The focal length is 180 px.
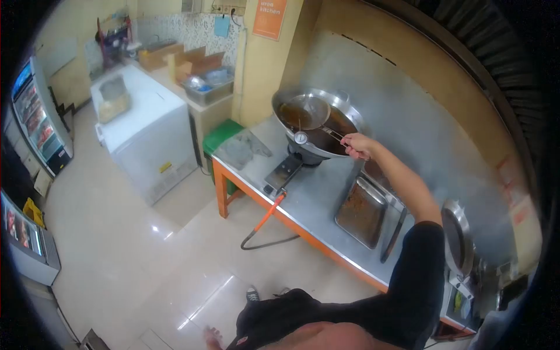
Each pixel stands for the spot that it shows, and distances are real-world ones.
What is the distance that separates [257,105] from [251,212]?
913 mm

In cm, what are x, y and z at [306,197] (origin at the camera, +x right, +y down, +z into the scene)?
(14.7, 11.5, 87.4)

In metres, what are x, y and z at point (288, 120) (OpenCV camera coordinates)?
(0.062, -0.272, 0.890)

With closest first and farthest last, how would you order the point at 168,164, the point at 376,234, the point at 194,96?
the point at 376,234
the point at 194,96
the point at 168,164

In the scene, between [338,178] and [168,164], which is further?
[168,164]

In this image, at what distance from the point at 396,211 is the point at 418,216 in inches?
32.13

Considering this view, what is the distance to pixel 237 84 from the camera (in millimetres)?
1225

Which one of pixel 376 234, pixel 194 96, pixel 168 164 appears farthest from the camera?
pixel 168 164

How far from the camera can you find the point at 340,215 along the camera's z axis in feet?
2.806

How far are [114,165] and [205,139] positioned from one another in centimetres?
71.9

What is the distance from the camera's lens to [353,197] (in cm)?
94.4

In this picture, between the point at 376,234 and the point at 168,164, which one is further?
the point at 168,164

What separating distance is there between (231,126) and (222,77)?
17.27 inches

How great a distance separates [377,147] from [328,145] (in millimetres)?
470

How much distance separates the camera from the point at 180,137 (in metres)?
1.320

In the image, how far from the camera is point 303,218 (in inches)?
31.95

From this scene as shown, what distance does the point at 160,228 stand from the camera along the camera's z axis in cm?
120.9

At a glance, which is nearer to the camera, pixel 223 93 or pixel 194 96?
pixel 194 96

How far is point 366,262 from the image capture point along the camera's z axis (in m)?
0.745

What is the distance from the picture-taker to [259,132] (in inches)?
41.03

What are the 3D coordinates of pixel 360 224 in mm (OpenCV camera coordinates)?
(440, 263, 839)

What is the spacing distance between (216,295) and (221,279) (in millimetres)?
152

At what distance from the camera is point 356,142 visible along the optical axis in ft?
1.662
